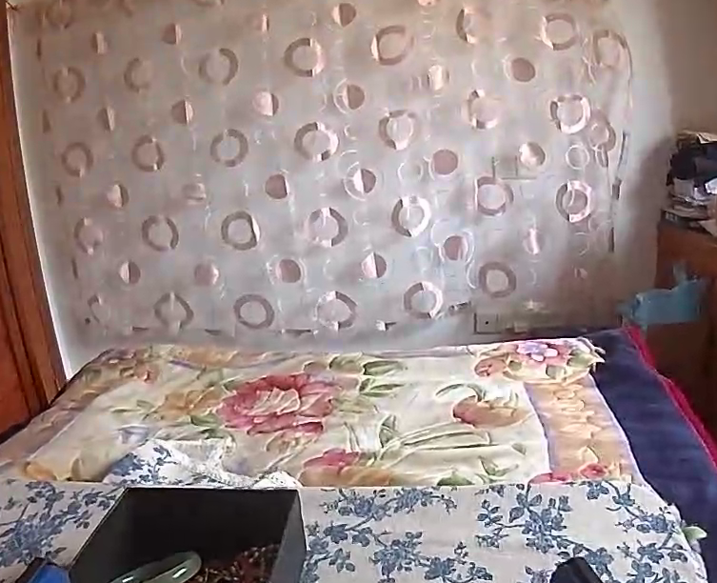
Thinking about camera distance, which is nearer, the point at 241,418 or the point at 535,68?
the point at 241,418

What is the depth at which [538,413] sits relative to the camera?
1151 millimetres

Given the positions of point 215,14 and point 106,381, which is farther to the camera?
point 215,14

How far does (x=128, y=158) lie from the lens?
2.17 metres

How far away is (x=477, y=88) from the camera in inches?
79.98

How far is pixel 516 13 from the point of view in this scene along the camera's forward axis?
6.389 ft

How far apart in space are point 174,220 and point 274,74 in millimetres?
685

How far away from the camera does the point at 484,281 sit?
2.21m

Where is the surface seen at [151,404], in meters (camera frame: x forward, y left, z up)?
(1.317, 0.491, -0.259)

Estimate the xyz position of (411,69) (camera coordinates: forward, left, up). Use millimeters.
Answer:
(2039, -202, 820)

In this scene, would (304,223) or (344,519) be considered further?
(304,223)

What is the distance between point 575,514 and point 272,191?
1920 millimetres

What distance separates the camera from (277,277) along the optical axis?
225.7cm

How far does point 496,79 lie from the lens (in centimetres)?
201.6

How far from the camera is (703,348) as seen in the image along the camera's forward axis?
5.531 feet

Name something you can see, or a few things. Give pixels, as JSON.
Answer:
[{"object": "bangle", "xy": [151, 580]}]

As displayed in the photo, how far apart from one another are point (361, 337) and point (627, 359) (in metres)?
1.17

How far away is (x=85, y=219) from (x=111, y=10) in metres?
0.89
